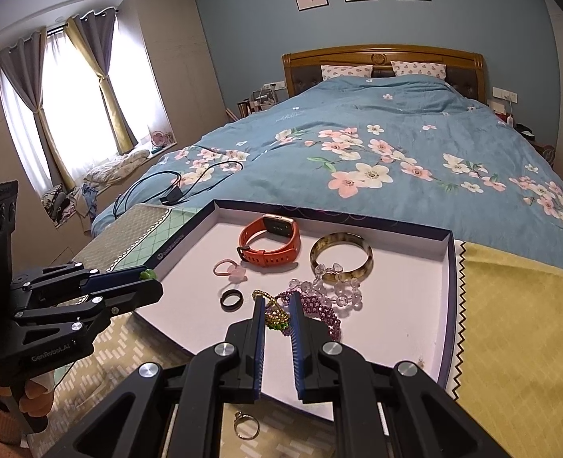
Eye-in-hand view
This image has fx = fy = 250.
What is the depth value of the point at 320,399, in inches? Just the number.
2.5
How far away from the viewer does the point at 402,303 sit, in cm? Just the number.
18.3
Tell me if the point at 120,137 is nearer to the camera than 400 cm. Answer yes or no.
Yes.
